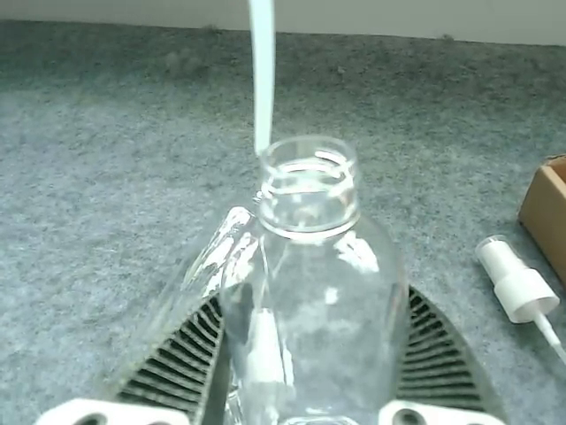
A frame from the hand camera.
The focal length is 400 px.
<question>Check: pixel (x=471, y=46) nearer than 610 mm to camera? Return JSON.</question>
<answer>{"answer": true}</answer>
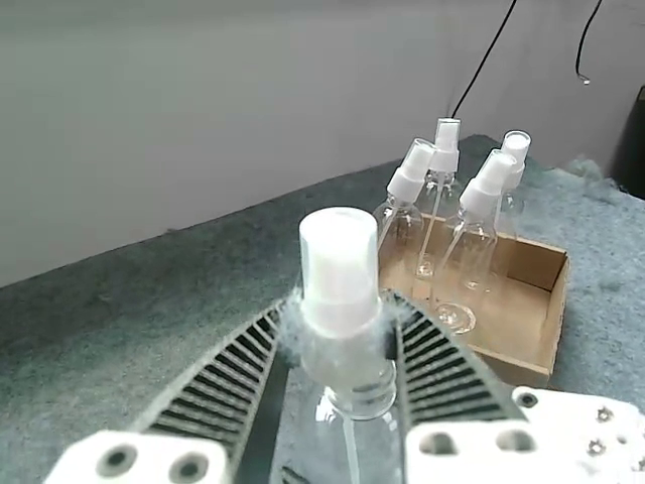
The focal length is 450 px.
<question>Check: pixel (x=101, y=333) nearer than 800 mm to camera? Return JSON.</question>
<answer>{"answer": true}</answer>
